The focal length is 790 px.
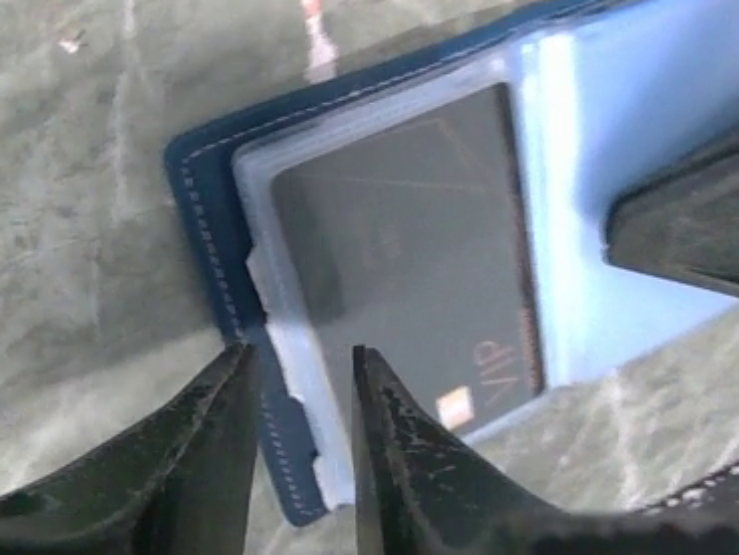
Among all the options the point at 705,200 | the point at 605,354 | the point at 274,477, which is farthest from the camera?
the point at 605,354

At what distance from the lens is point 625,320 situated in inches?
8.21

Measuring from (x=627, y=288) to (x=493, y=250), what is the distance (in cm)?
4.3

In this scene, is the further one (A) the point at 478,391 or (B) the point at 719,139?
(A) the point at 478,391

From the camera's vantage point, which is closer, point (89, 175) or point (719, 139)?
point (89, 175)

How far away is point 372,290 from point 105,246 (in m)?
0.058

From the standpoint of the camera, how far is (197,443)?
9.5 cm

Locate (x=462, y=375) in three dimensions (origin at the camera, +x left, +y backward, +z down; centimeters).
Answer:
(-2.2, -19.3, 2.4)

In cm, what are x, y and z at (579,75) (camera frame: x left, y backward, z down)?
(-4.5, -16.9, -4.3)

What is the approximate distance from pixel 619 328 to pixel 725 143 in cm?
6.0

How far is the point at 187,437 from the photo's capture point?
96 mm

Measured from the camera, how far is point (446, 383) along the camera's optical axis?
0.628 feet

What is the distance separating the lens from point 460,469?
0.288 feet

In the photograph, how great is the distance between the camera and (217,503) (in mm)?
108

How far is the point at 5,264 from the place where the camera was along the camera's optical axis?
136mm

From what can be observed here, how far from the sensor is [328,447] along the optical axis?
18.5 centimetres

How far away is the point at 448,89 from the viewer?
0.162 meters

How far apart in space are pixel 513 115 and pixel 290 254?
56 millimetres

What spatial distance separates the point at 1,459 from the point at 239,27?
95 mm

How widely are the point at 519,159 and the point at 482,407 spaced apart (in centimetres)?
6.5

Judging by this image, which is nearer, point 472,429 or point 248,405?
point 248,405

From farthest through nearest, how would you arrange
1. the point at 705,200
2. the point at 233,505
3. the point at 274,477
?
1. the point at 274,477
2. the point at 705,200
3. the point at 233,505

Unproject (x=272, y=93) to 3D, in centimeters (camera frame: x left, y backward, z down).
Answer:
(1.8, -14.7, -3.5)
